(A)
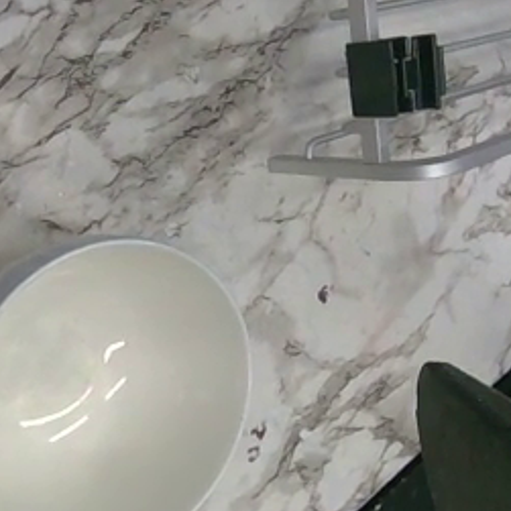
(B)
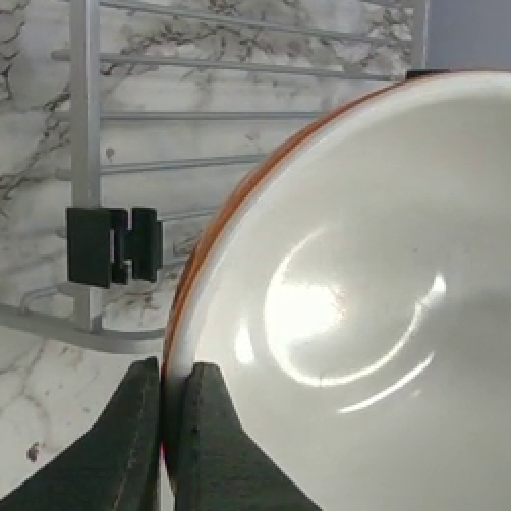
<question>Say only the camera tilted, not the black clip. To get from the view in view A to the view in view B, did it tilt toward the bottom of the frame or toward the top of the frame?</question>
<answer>toward the top of the frame</answer>
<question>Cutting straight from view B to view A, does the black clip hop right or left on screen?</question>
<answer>right</answer>
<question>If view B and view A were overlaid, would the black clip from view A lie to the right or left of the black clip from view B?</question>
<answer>right</answer>
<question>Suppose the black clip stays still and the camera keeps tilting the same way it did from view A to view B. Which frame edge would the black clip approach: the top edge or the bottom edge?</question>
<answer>the bottom edge</answer>
